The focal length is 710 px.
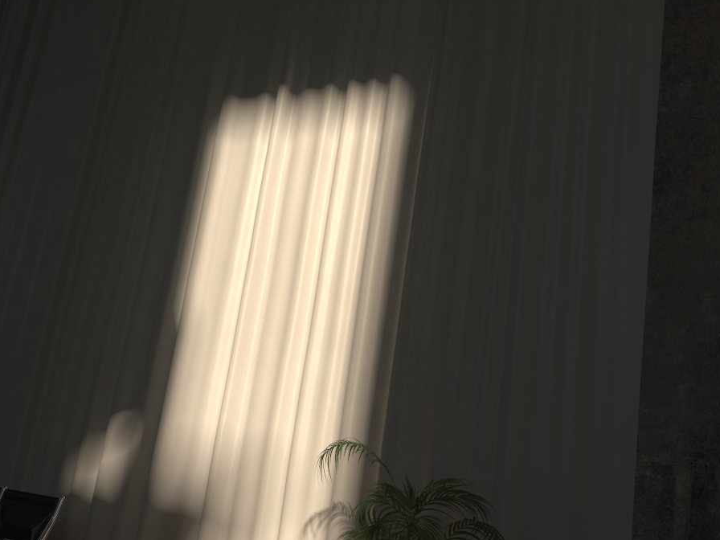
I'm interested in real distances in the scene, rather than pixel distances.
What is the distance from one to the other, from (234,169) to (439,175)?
190 cm

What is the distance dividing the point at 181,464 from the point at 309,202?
7.65 feet

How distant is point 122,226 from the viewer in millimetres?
6572

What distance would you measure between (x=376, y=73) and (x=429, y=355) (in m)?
2.43

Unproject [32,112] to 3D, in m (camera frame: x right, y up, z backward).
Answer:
(-3.44, 1.64, -7.65)

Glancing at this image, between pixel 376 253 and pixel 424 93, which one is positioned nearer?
pixel 376 253

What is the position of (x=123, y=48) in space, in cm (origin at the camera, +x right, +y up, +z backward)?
(-235, 217, -733)

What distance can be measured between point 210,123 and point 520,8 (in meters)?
2.78

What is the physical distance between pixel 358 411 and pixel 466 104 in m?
2.44

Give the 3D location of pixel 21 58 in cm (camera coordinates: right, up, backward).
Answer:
(-372, 230, -808)

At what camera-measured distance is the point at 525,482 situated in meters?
4.37

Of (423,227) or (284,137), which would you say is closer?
(423,227)

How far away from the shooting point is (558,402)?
448cm

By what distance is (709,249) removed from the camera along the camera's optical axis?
4.62 meters

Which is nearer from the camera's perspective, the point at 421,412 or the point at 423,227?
the point at 421,412

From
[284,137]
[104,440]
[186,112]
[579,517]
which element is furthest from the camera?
[186,112]

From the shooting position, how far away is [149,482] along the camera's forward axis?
539 cm

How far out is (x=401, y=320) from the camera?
5014 millimetres

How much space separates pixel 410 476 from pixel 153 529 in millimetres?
2141

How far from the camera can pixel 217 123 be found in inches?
260

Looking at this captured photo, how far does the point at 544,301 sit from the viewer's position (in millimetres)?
4723

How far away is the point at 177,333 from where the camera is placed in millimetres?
5833

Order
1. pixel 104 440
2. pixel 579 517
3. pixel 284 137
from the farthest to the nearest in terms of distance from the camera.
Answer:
1. pixel 284 137
2. pixel 104 440
3. pixel 579 517
